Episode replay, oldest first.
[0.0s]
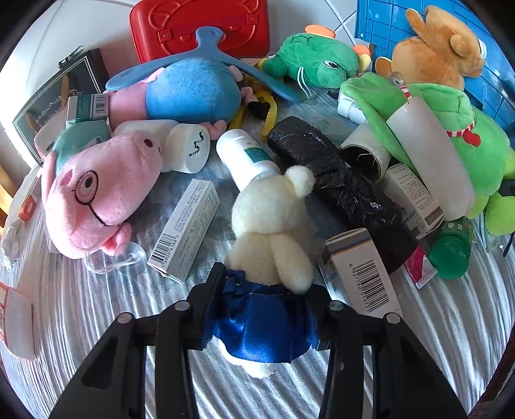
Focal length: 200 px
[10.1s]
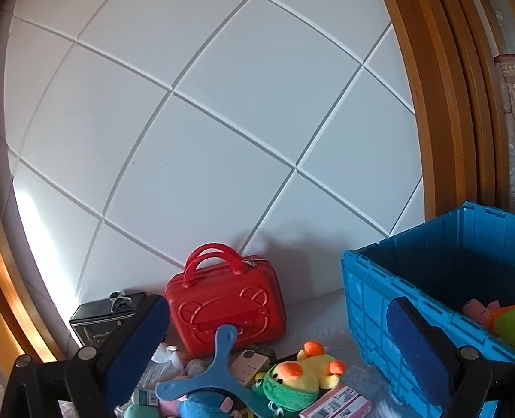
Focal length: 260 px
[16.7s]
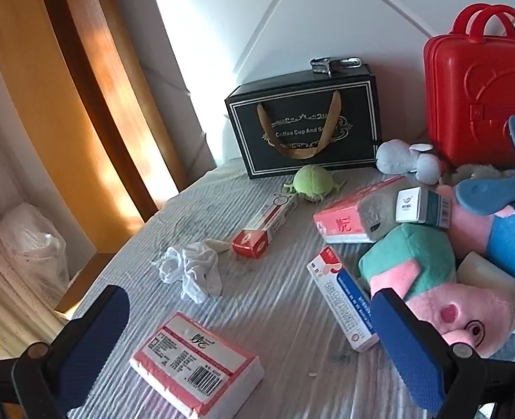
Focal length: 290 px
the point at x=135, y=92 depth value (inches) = 22.2
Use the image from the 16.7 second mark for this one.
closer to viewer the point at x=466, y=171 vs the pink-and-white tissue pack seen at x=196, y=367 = pink-and-white tissue pack seen at x=196, y=367
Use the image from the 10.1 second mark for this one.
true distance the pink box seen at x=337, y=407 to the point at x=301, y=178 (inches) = 24.0
